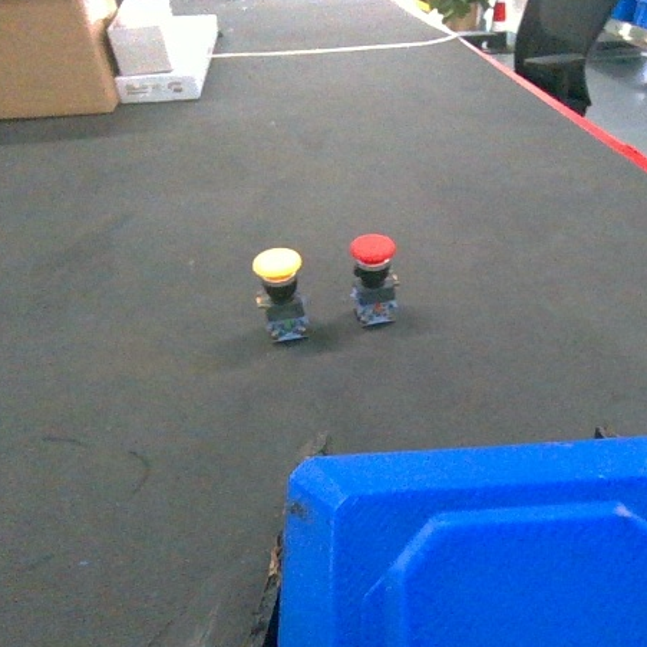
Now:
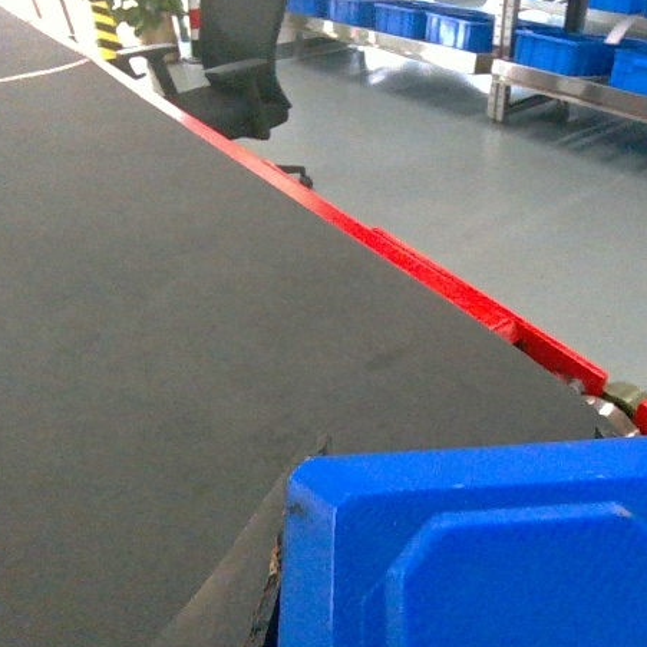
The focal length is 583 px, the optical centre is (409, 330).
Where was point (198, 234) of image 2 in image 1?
[577, 196]
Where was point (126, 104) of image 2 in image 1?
[492, 77]
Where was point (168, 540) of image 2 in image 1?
[599, 426]
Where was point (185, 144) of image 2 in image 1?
[551, 118]
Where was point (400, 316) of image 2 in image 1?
out of view
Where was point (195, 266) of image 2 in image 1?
[580, 222]
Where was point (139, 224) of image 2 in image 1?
[523, 178]
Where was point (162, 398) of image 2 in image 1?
[572, 319]
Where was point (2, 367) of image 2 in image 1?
[438, 265]
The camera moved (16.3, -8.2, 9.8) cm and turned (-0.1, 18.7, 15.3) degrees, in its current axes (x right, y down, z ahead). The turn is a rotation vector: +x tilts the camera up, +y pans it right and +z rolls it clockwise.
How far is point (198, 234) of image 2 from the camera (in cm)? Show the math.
Same point in image 1: (577, 196)
Lens distortion: small
Without the rotation = (577, 196) rotated by (0.1, -18.7, -15.3) degrees = (345, 185)
Parallax in x = 345 - 198 = 147 px
Pixels from centre = 345 - 409 = -64 px
Depth = (focal length · move right - pixels from centre · move ahead) / parallax = (583 · 16.3 - (-64) · 9.8) / 147 = (9502.9 - (-627.2)) / 147 = 10130.1 / 147 = 68.9 cm
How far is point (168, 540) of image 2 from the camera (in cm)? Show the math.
Same point in image 1: (599, 426)
Lens distortion: small
Without the rotation = (599, 426) rotated by (0.1, -18.7, -15.3) degrees = (422, 394)
Parallax in x = 422 - 168 = 254 px
Pixels from centre = 422 - 409 = 13 px
Depth = (focal length · move right - pixels from centre · move ahead) / parallax = (583 · 16.3 - 13 · 9.8) / 254 = (9502.9 - 127.4) / 254 = 9375.5 / 254 = 36.9 cm
